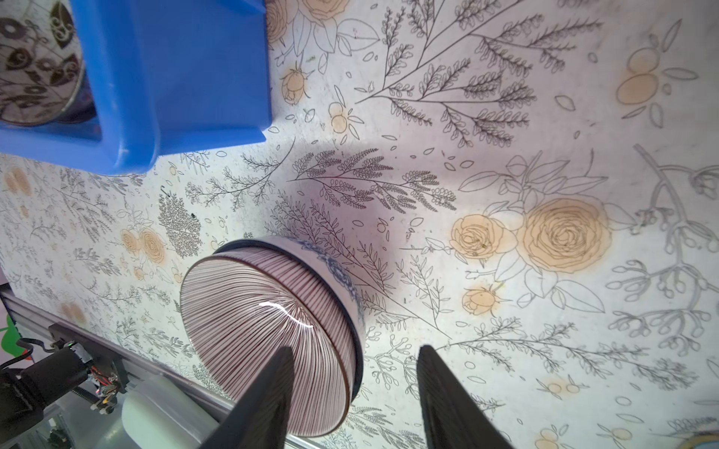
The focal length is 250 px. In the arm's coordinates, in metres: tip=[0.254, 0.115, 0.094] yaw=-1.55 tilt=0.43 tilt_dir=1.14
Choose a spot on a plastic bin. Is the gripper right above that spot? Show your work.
Plastic bin: pixel (176, 58)
Spot straight below the gripper: (400, 263)
Error right in the picture ≈ -0.084 m
Error up in the picture ≈ 0.106 m
Picture right, in the arm's axes = (cos(yaw), sin(yaw)) = (cos(-1.55), sin(-1.55)) = (0.021, -1.000)
Picture up, in the arm's axes = (-sin(yaw), cos(yaw)) = (1.000, 0.021)
Move = error right × picture right + error up × picture up = -0.084 × (0.021, -1.000) + 0.106 × (1.000, 0.021) = (0.104, 0.086) m
New position = tip + move = (0.254, 0.115) + (0.104, 0.086) = (0.358, 0.201) m
Distance to move = √(0.104² + 0.086²) = 0.135 m
Lined up (within 0.02 m)? 0.135 ≥ 0.02, so no
